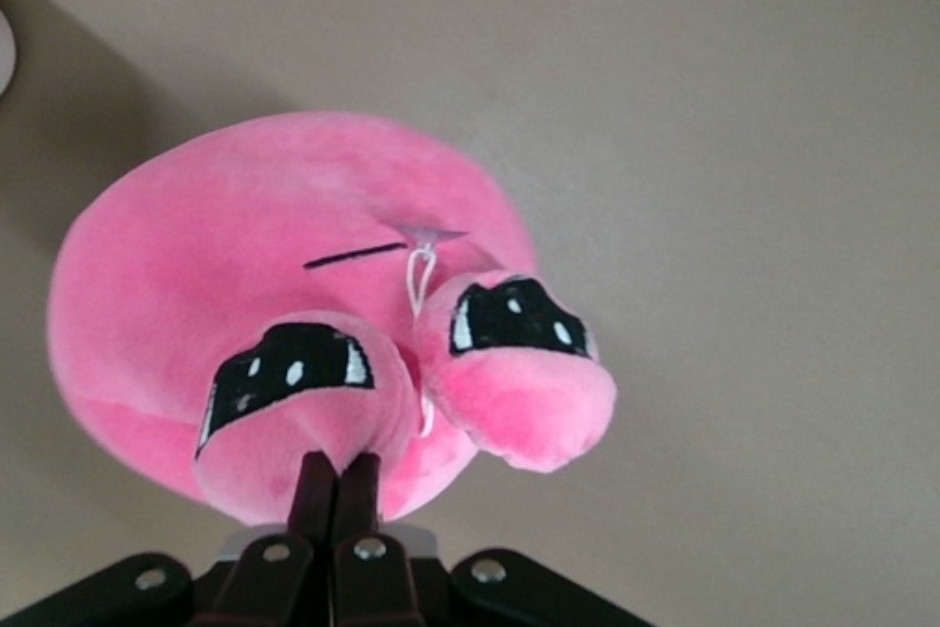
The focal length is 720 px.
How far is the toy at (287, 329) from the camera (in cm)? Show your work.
Physical span ≈ 15.5 cm
Edge pixels: (65, 397), (532, 255)
Span in pixels = √((532 − 65)² + (397 − 255)²) = 488 px
Depth = focal length × physical span / span in pixels = 720 × 15.5 / 488 = 22.9 cm
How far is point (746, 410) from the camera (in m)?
0.548
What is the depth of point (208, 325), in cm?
22.1
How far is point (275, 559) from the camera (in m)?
0.114
